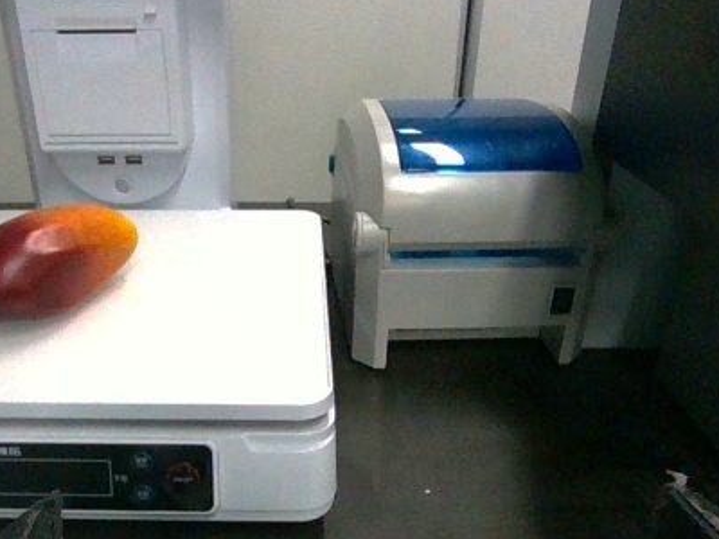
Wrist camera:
Q1. In the approach direction, what's the distance between the fingertips and the mango @ (44, 259)? Measure in inches.
A1. 11.4 inches

Q2. how far left or right do the fingers have to go to be in line with the mango @ (44, 259)
Measure in inches.
A2. left 5.7 inches

